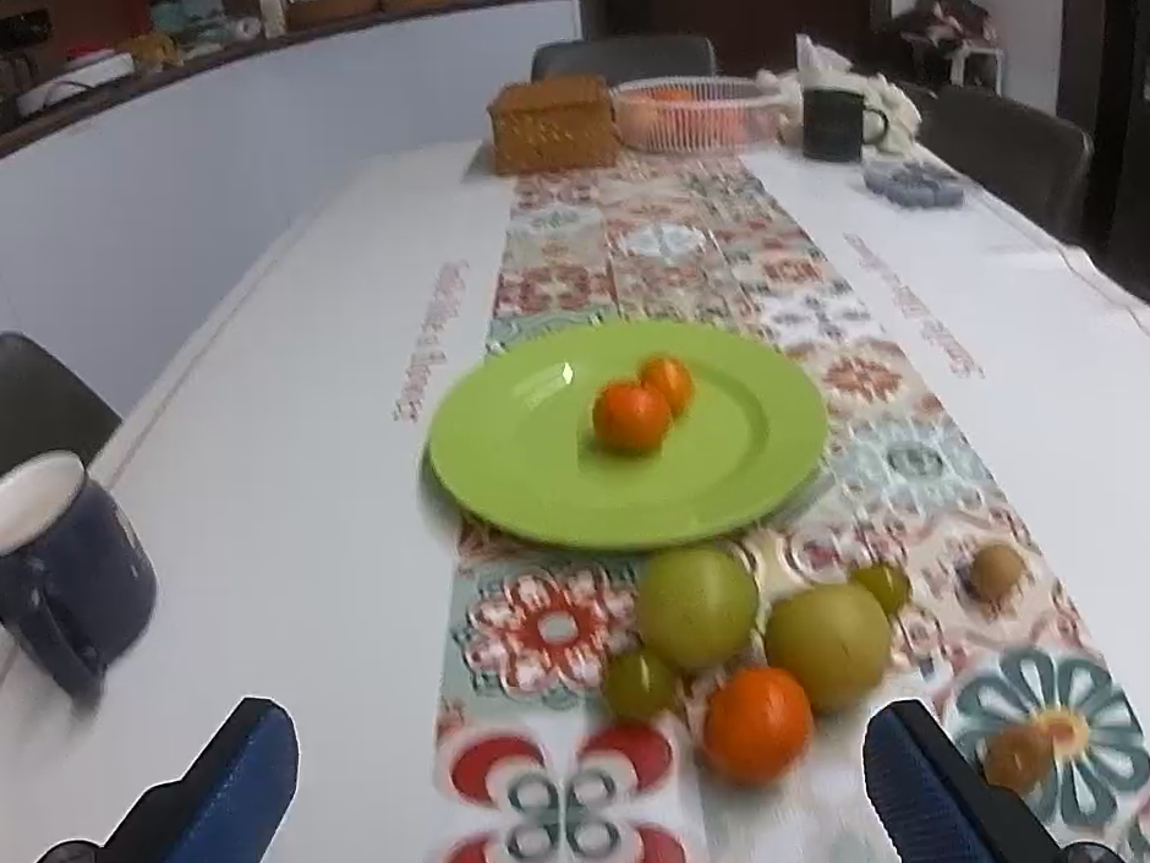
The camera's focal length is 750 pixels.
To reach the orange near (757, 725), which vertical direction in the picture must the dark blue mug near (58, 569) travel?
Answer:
down
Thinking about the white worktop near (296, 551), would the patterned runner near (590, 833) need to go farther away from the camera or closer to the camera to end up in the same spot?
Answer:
farther
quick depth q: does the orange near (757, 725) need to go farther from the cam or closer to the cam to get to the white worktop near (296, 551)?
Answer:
farther
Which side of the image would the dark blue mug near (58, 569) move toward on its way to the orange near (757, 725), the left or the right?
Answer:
right
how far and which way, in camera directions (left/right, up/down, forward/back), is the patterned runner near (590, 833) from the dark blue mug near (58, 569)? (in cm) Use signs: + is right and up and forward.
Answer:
24.2, -8.5, -3.7
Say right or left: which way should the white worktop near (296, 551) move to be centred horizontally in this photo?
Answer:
right
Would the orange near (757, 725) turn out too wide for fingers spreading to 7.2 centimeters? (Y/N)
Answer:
N
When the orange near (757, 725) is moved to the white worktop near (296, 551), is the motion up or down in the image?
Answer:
up
